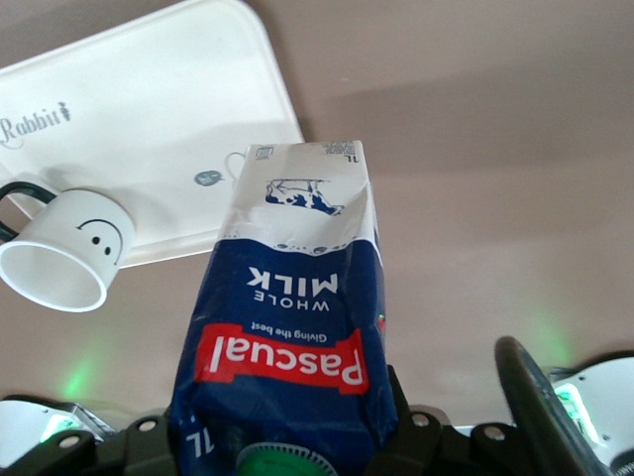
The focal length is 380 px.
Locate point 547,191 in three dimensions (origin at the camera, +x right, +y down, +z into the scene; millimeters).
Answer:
(217, -45, 363)

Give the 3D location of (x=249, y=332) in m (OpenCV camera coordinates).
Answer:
(-0.023, 0.031, 0.128)

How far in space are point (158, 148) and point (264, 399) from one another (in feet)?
0.992

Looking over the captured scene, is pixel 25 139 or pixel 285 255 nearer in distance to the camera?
pixel 285 255

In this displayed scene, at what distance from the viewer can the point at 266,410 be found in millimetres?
106

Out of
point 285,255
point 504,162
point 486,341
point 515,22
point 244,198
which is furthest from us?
point 486,341

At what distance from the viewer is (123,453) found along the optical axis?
0.342ft

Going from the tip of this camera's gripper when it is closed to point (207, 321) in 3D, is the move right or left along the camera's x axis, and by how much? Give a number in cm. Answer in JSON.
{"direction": "left", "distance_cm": 2.7}

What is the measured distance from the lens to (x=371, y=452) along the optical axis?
10.1 cm

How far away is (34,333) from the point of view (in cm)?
57.5

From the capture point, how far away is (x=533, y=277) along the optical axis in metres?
0.440

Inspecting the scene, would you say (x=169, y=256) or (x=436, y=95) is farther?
(x=169, y=256)

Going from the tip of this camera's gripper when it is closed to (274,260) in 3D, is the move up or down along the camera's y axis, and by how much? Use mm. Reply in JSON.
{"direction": "up", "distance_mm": 51}

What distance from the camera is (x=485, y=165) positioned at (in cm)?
34.7

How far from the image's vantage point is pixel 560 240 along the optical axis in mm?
401

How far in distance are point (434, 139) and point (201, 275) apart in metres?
0.307

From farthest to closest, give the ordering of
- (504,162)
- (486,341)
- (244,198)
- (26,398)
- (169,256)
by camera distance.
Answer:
1. (26,398)
2. (486,341)
3. (169,256)
4. (504,162)
5. (244,198)

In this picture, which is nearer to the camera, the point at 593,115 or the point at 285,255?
the point at 285,255

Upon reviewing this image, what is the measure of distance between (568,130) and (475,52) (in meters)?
0.111

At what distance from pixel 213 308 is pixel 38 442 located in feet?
2.653

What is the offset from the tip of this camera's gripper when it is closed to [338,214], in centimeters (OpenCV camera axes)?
(2.0, -7.2, 2.2)

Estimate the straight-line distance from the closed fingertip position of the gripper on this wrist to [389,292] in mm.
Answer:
321

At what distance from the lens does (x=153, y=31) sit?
282 mm

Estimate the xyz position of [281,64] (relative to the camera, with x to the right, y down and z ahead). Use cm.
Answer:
(-2.9, -13.6, 29.7)

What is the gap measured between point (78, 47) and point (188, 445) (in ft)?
1.040

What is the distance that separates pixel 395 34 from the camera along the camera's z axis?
279 mm

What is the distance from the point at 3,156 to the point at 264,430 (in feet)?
1.329
